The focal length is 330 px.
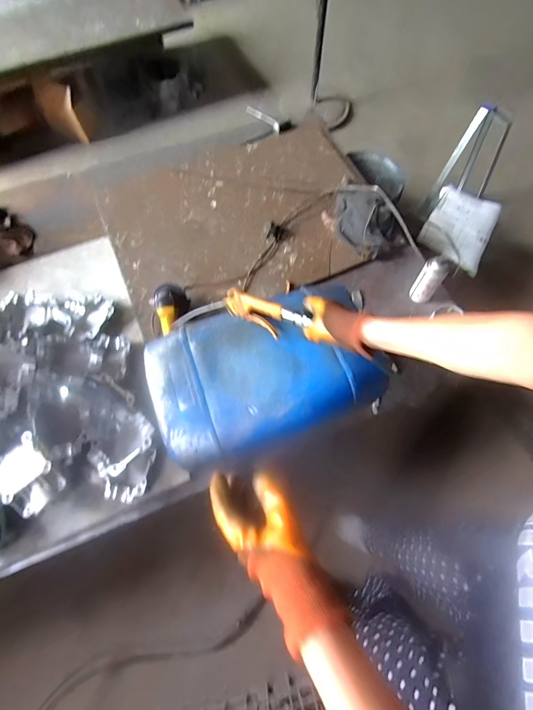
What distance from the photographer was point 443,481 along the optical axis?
1.305 m

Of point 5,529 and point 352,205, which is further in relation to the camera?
point 352,205

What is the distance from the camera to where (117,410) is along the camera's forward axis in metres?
0.754

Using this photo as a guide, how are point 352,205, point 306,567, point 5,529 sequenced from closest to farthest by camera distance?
point 306,567 < point 5,529 < point 352,205

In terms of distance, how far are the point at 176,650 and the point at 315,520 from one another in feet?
1.831

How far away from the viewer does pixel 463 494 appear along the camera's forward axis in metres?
1.283

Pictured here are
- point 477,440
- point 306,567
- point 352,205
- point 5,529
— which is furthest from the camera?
point 477,440

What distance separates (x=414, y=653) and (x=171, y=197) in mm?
1242

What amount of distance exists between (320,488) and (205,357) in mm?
904

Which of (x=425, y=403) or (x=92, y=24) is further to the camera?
(x=92, y=24)

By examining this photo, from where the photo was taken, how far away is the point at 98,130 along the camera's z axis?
5.897 feet

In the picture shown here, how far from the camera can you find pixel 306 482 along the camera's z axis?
4.228 ft

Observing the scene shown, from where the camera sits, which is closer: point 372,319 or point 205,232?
point 372,319

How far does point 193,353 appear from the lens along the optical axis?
25.55 inches

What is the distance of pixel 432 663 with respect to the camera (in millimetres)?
474

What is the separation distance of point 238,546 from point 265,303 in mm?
406

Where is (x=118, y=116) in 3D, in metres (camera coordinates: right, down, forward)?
(-0.756, -1.221, 1.707)

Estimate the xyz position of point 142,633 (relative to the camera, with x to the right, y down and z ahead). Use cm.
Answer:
(-36.1, 81.5, 97.4)

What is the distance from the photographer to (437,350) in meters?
0.441

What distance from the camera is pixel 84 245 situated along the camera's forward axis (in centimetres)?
101.5

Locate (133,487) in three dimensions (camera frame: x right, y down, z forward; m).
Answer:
(-0.295, 0.294, 0.740)

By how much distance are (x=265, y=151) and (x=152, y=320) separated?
0.713m

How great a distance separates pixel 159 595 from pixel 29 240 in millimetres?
1217
